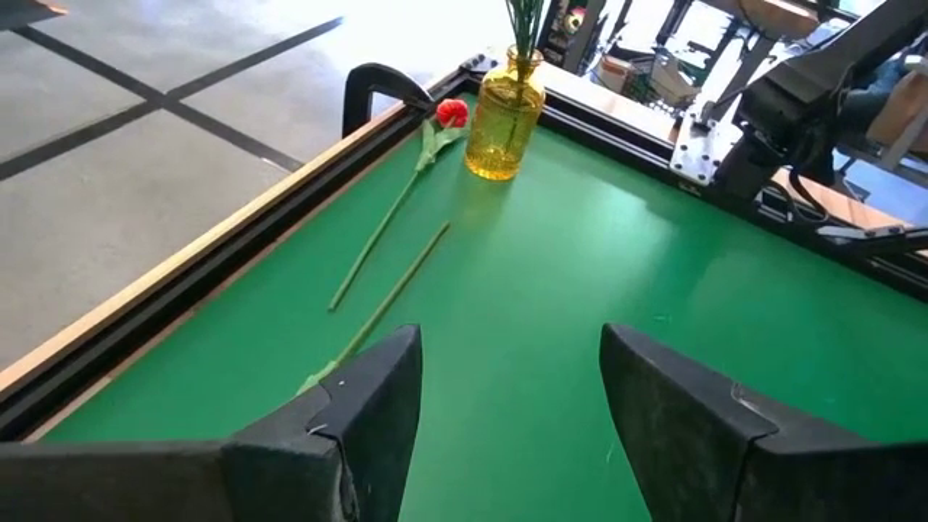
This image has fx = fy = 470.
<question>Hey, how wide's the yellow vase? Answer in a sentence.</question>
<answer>Width-wise, the yellow vase comes in at 6.1 cm.</answer>
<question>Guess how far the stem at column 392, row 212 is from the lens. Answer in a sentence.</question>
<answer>The range from the camera to the stem at column 392, row 212 is 42.9 cm.</answer>
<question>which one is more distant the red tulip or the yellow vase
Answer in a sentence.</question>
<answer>Out of the red tulip and the yellow vase, the one further from the camera is the red tulip.</answer>
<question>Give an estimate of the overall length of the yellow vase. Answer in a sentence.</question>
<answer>The physical length of the yellow vase comes to roughly 12.0 cm.</answer>
